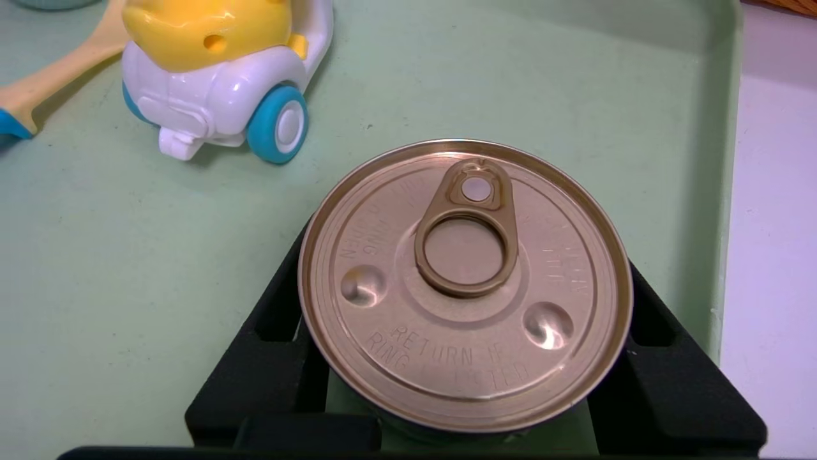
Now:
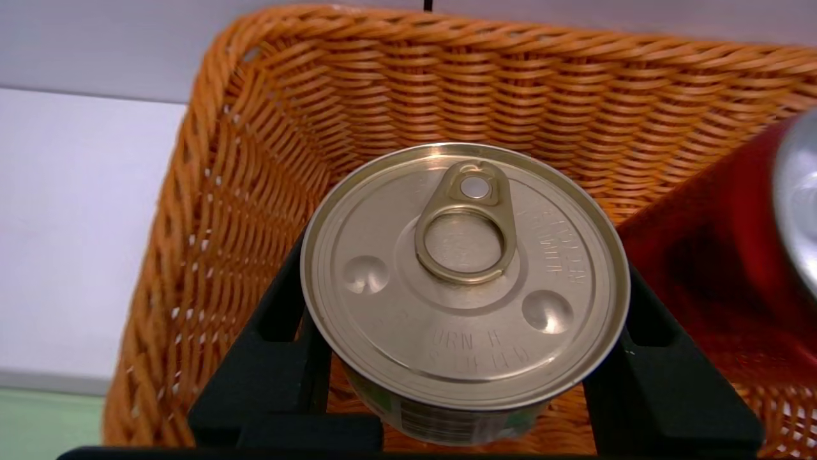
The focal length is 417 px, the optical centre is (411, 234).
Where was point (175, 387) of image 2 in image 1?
out of view
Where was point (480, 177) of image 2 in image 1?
moved
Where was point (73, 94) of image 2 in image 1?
out of view
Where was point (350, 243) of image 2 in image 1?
moved
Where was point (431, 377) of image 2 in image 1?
moved
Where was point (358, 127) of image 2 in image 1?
out of view
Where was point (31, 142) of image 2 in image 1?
out of view
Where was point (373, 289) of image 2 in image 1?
moved
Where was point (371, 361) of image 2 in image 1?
moved
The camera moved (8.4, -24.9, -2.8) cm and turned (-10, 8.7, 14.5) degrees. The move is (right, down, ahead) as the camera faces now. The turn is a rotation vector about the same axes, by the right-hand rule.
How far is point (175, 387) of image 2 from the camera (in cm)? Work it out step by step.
Same point in image 1: out of view, so can't triangulate
Depth by eye: about 12.9 cm
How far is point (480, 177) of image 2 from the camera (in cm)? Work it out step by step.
Same point in image 1: it moved, so can't triangulate
Depth by eye: about 9.9 cm
